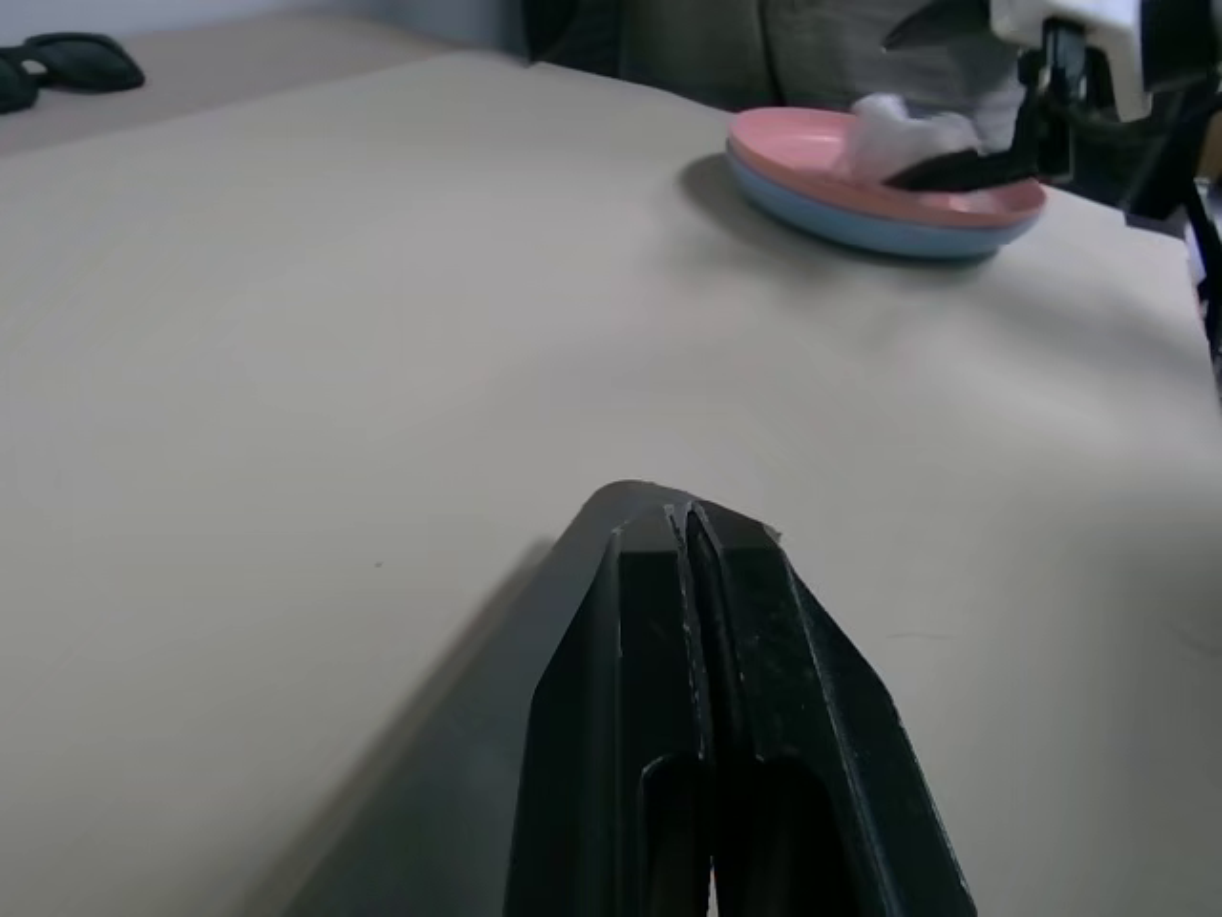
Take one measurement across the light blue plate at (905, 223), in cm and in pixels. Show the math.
Actual span ≈ 14.2 cm
Endpoints: (742, 188), (1003, 244)
Span in the image = √((1003 − 742)² + (244 − 188)²) = 267 px
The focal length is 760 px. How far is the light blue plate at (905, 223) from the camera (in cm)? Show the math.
Distance = focal length × actual span ÷ span in the image = 760 × 14.2 ÷ 267 = 40.4 cm
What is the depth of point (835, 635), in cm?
7.0
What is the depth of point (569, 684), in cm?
6.5
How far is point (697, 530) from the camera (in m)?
0.08
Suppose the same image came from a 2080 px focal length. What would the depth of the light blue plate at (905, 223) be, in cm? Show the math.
Distance = focal length × actual span ÷ span in the image = 2080 × 14.2 ÷ 267 = 110.6 cm
